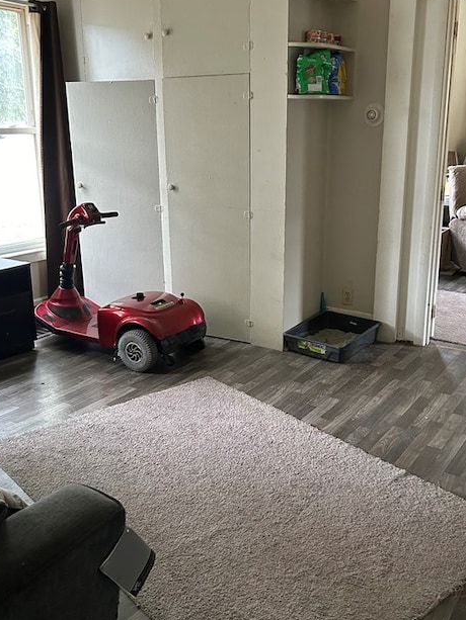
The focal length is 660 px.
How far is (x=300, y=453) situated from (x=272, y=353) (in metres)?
1.34

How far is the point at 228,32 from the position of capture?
13.1 ft

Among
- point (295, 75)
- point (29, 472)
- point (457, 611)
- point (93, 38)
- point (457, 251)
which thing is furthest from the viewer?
point (457, 251)

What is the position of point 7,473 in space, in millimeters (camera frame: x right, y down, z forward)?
(-975, 710, 2829)

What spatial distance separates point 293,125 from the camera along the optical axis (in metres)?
3.99

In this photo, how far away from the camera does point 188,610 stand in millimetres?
2046

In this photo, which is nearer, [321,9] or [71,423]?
[71,423]

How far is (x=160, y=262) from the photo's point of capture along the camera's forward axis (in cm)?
467

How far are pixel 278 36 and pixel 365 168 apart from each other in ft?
3.30

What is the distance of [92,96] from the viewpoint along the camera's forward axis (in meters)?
4.62

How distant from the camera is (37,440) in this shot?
10.2ft

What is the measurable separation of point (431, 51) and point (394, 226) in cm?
104

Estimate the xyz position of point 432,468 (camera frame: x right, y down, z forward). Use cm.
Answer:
(87, 70, 287)

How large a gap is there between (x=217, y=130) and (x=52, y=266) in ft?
5.67

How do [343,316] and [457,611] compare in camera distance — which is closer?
[457,611]

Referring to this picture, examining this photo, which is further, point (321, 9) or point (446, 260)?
point (446, 260)

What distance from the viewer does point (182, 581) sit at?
7.12 ft

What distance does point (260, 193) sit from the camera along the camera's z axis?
4.13 m

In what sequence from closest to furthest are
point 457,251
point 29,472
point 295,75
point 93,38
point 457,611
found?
point 457,611 < point 29,472 < point 295,75 < point 93,38 < point 457,251

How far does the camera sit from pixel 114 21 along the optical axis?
181 inches

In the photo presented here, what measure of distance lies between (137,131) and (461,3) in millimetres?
4529

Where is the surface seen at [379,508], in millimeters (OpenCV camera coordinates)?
(574, 779, 2567)

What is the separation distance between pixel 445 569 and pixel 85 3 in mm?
4328
